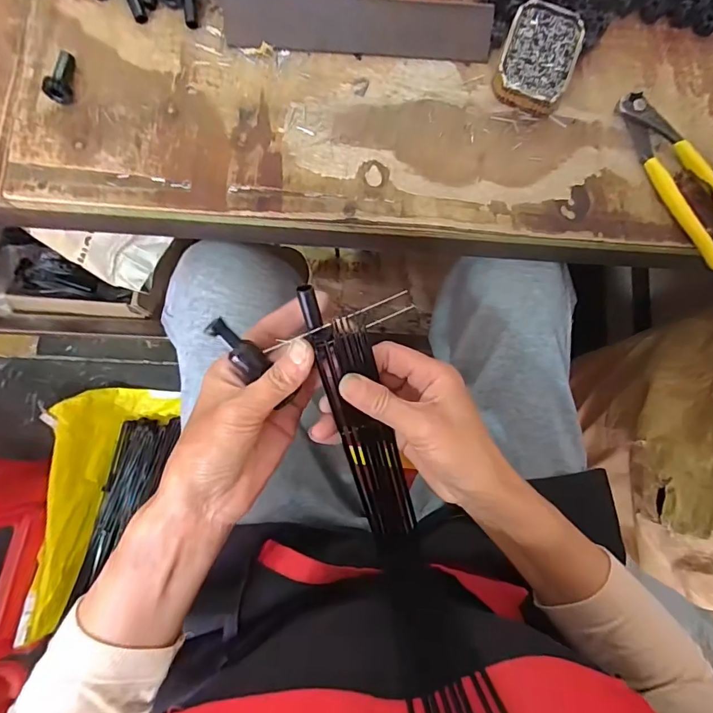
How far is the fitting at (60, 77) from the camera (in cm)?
33.8
